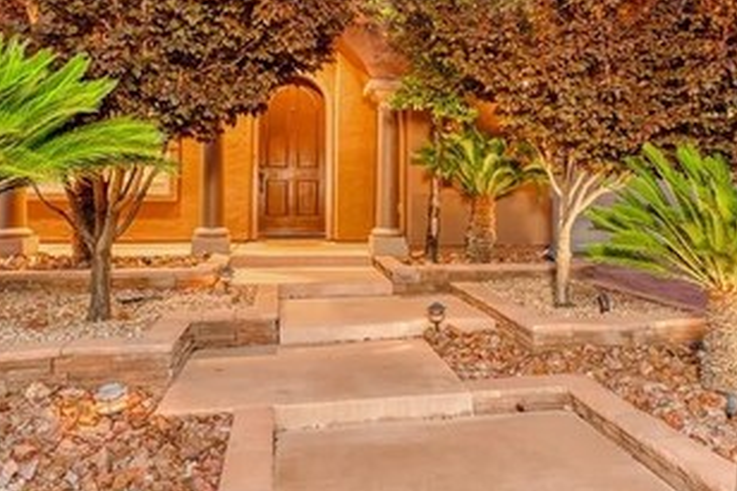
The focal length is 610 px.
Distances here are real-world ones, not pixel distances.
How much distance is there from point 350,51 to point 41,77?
631 cm

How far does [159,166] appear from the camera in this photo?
14.1ft

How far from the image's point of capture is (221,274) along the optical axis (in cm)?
711

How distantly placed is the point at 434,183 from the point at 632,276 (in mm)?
3021

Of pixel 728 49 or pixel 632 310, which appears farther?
pixel 632 310

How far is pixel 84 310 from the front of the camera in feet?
18.2

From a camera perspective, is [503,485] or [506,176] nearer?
[503,485]

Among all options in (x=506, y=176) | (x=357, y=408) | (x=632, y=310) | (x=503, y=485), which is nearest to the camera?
(x=503, y=485)

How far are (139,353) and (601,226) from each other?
3391mm

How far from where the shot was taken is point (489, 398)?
4012 millimetres

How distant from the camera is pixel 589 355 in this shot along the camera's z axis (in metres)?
4.72

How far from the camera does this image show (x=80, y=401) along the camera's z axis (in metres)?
3.86

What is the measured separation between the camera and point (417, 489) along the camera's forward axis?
9.98 ft

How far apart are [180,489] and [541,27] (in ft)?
13.7

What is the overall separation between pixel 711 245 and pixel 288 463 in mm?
2791

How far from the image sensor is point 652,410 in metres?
3.70

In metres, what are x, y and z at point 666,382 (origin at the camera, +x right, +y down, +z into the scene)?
(2.03, 0.91, 4.18)

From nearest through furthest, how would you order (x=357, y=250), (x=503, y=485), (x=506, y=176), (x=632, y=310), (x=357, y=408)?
(x=503, y=485)
(x=357, y=408)
(x=632, y=310)
(x=506, y=176)
(x=357, y=250)

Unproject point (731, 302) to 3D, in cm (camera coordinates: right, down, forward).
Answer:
(229, 35, 383)

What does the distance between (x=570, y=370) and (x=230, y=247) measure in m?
5.55

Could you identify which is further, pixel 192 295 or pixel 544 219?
pixel 544 219

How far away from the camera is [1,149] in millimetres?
2818

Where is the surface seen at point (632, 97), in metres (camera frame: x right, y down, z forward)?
(2.13, -1.20, 4.78)
